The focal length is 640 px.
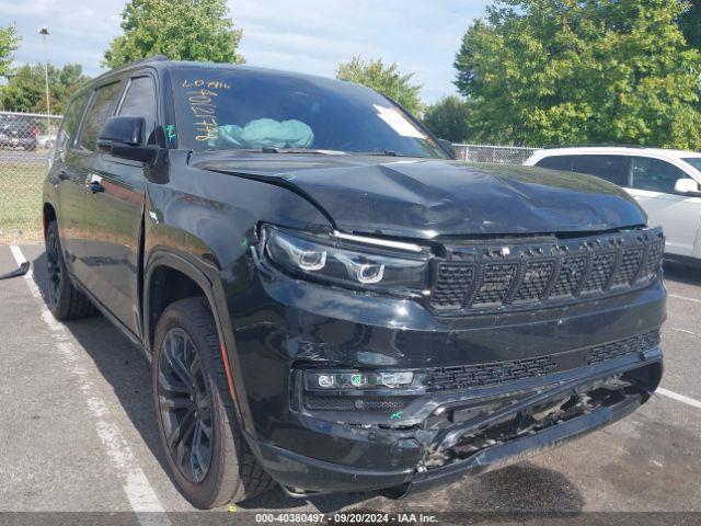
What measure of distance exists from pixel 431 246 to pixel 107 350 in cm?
350

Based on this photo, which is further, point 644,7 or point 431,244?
point 644,7

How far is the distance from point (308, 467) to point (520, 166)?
189cm

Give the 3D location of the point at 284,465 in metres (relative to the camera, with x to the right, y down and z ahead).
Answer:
(-0.22, 0.67, 2.14)

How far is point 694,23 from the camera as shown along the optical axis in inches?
1085

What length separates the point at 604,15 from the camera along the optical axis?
21.5m

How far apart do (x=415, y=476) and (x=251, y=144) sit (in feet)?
6.08

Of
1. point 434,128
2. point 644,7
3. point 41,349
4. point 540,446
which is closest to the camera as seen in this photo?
point 540,446

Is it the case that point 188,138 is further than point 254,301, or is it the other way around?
point 188,138

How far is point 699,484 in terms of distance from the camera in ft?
10.2

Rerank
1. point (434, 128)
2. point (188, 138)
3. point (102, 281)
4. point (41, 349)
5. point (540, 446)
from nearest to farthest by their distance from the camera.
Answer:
point (540, 446)
point (188, 138)
point (102, 281)
point (41, 349)
point (434, 128)

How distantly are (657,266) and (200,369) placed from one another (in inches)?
81.2

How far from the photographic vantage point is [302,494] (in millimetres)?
2324

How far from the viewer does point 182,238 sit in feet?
8.61

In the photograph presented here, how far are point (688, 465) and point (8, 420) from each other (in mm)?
3669

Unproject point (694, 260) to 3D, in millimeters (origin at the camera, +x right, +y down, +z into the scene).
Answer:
(4445, -35, 8305)

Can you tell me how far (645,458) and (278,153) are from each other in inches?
97.1

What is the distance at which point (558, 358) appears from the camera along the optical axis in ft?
7.86

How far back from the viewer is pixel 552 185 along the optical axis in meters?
2.67

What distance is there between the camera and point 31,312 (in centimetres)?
586

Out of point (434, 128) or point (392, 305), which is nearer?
point (392, 305)

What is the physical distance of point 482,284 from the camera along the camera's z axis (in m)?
2.17

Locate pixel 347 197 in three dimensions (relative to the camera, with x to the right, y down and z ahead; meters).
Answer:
(-0.01, -0.22, 2.21)
